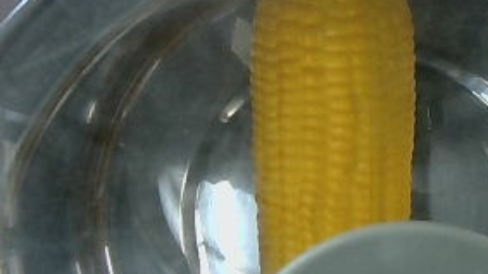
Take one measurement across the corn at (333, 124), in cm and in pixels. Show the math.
Physical size: about 5.0 cm
Opposite edges: (253, 128), (415, 121)
Size in pixels = sqrt((415 - 253)^2 + (128 - 121)^2) = 162 px
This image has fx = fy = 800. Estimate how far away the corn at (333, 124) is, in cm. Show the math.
Distance from the camera = focal length * physical size / size in pixels = 800 * 5.0 / 162 = 24.7 cm
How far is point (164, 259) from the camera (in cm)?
27.6
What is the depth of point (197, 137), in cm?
28.3
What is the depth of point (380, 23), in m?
0.23
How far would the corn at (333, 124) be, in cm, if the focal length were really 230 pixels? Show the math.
Distance from the camera = focal length * physical size / size in pixels = 230 * 5.0 / 162 = 7.1 cm
